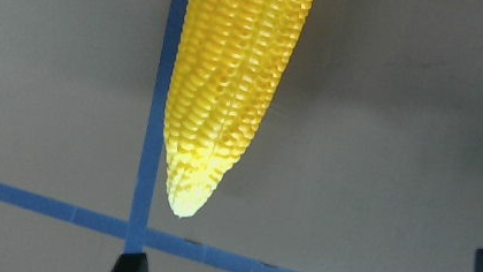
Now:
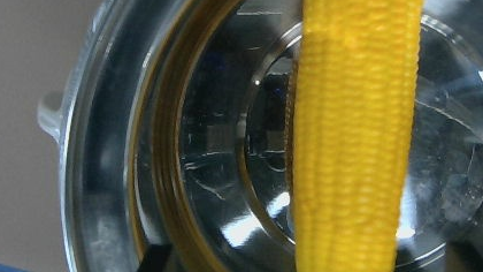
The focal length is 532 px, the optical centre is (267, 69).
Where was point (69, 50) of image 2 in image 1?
out of view
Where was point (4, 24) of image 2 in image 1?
out of view
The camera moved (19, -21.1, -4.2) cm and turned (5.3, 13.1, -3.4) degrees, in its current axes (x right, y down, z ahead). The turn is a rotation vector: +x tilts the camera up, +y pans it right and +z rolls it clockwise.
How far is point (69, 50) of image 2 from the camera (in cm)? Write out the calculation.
In image 1: out of view, so can't triangulate
Depth by eye: about 29.2 cm
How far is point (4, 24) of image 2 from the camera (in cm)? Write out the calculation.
In image 1: out of view, so can't triangulate
Depth by eye: about 28.9 cm
